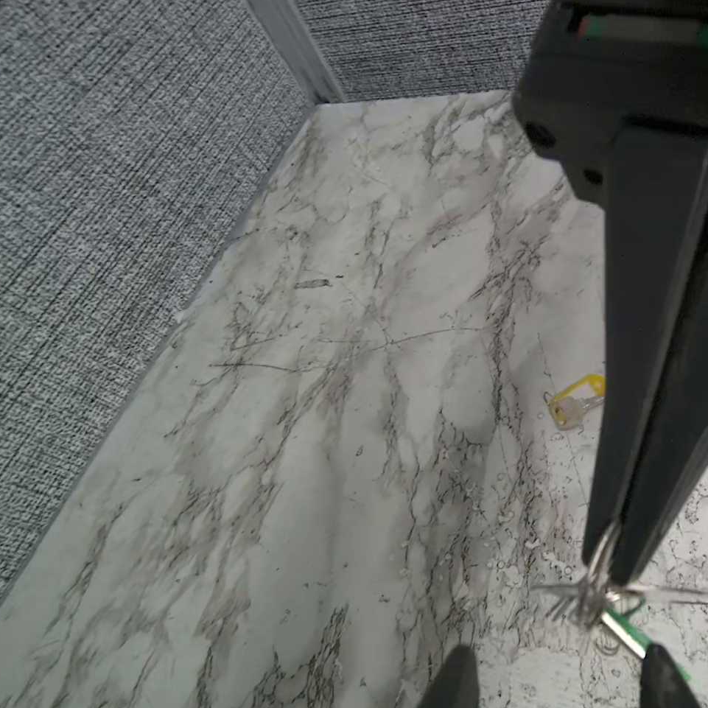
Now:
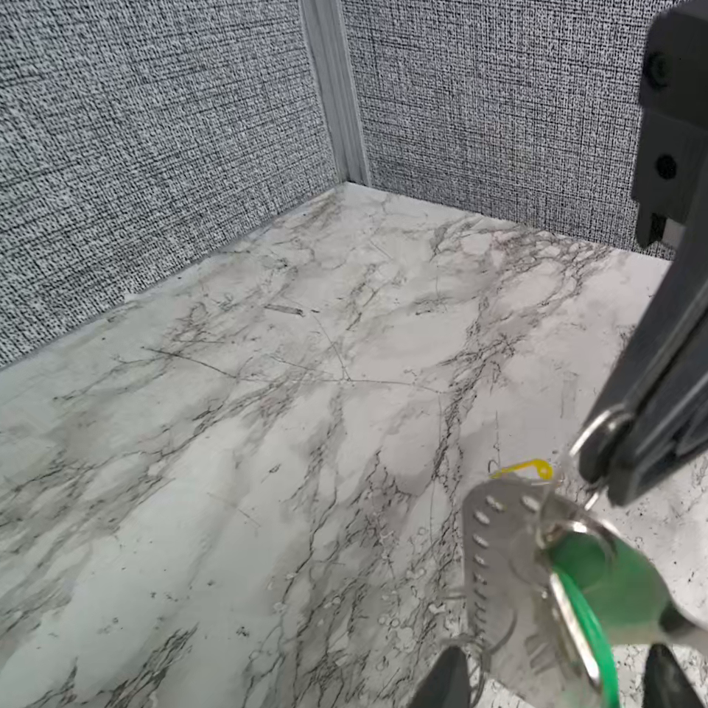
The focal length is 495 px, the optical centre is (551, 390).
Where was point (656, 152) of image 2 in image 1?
moved
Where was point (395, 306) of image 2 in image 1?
[410, 244]
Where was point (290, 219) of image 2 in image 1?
[281, 175]
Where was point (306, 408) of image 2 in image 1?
[365, 384]
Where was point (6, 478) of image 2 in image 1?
[162, 517]
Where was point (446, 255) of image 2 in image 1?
[443, 162]
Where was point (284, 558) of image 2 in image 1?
[394, 530]
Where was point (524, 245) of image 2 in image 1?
hidden
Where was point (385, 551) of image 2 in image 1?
[475, 503]
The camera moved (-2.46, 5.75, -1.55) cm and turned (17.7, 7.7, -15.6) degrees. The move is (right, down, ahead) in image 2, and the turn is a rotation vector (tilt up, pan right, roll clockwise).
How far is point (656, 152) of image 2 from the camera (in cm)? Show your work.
In image 1: it moved, so can't triangulate
Estimated depth ≈ 13.3 cm
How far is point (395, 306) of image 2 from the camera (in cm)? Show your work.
In image 1: (410, 244)
Lens distortion: small, but non-square pixels can throw off triangulation
Estimated depth ≈ 53.0 cm
